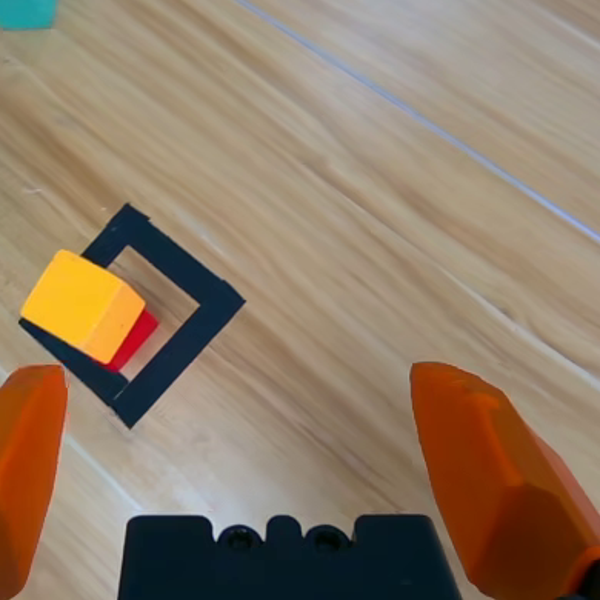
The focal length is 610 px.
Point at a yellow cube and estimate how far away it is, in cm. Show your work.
Location: (80, 300)
Endpoints: (40, 279), (129, 332)
Span in the image = sqrt((129 - 40)^2 + (332 - 279)^2) = 104 px
Physical span: about 5.1 cm
Depth = focal length * physical span / span in the image = 610 * 5.1 / 104 = 29.9 cm
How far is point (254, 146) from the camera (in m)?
0.38
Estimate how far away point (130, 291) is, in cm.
29.8
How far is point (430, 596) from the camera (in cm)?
7.2
